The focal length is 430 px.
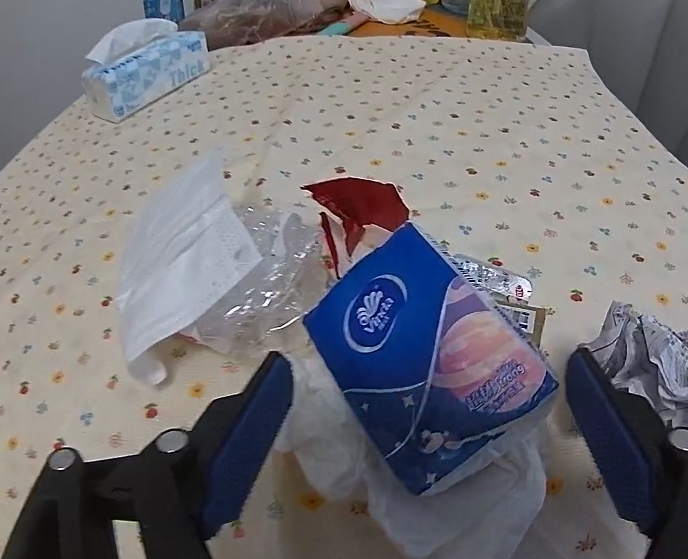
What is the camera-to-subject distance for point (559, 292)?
0.632ft

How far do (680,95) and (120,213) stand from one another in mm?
788

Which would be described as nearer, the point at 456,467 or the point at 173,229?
the point at 456,467

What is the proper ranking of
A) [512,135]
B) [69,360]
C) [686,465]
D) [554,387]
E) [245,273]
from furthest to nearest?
[512,135] → [69,360] → [245,273] → [554,387] → [686,465]

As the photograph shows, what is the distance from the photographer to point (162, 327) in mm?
161

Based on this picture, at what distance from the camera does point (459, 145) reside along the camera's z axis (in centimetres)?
29.4

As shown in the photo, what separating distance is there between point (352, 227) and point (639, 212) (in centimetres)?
19.2

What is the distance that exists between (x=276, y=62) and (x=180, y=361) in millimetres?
396

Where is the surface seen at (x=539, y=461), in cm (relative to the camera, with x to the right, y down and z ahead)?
(5.7, 5.7, 11.1)

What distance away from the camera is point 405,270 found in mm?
132

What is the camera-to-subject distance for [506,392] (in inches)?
4.19

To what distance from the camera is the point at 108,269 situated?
233mm

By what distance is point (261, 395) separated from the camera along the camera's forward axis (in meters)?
0.099

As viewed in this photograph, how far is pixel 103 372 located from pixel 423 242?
0.544ft

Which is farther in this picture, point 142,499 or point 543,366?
point 543,366

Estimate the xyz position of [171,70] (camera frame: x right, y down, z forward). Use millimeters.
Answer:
(-203, -224, 407)

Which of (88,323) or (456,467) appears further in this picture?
(88,323)

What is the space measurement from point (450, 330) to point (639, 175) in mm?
250

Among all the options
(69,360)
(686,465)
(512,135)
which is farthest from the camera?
(512,135)

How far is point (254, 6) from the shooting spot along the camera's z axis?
51.0cm

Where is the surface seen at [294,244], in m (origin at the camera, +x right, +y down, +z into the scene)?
(-0.020, -0.014, 0.173)

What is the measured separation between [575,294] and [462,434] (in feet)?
0.401

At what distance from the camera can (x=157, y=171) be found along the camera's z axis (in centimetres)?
30.5
